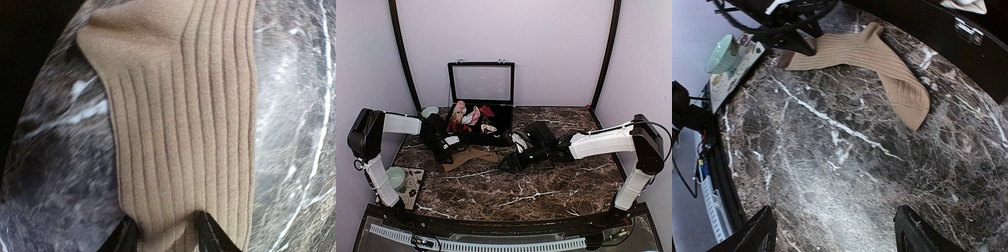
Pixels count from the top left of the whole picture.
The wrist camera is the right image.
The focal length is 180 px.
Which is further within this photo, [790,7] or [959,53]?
[790,7]

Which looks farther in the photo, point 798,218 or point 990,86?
point 798,218

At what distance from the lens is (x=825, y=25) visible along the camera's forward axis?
0.309m

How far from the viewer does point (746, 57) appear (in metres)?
0.395

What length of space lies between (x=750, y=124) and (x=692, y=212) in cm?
31.3

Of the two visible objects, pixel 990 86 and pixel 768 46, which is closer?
pixel 990 86

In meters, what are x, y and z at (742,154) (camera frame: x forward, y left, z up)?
(0.296, 0.168, -0.051)

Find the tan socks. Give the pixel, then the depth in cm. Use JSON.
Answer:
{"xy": [866, 52], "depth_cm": 23.3}

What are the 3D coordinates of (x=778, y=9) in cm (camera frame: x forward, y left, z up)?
(20.7, 7.9, 16.3)

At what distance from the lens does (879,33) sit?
0.235m

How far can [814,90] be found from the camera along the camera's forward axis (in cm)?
26.5

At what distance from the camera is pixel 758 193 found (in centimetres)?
25.1

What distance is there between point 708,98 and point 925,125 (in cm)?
52.5

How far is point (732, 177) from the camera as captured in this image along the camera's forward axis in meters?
0.291

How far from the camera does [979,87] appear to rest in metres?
0.160

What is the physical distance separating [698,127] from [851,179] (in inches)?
15.61

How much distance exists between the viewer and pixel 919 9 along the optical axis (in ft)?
0.517

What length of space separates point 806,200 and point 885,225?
103 mm
